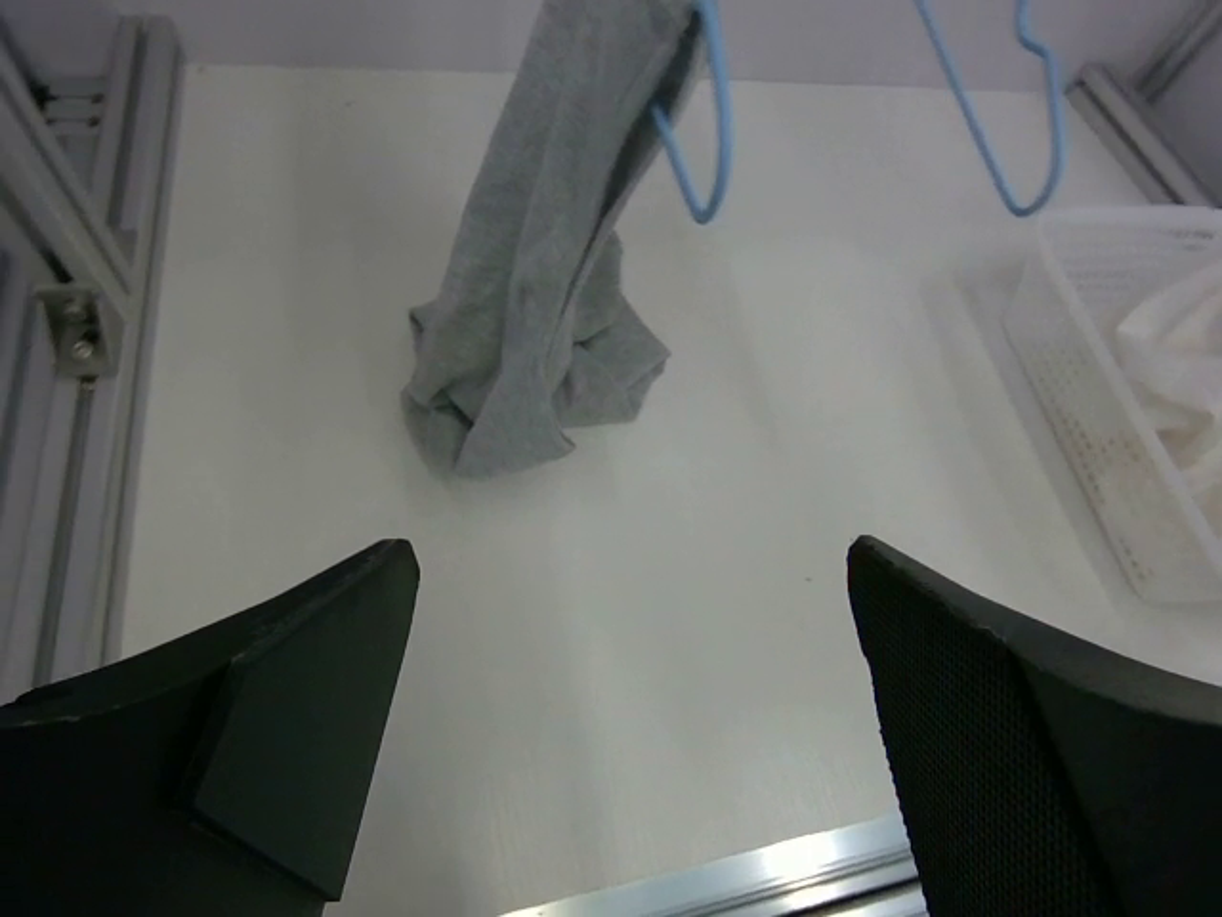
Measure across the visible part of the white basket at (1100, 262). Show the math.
True size ≈ 28.0 cm
Edges: (1113, 211), (1113, 545)
Size in the image = 545 − 211 = 334 px
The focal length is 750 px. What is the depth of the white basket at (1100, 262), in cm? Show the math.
Distance from the camera = focal length × true size ÷ size in the image = 750 × 28.0 ÷ 334 = 62.9 cm
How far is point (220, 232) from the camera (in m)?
0.573
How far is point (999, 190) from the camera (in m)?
0.763
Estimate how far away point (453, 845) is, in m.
0.406
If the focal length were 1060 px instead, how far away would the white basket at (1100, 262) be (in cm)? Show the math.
Distance from the camera = focal length × true size ÷ size in the image = 1060 × 28.0 ÷ 334 = 88.9 cm
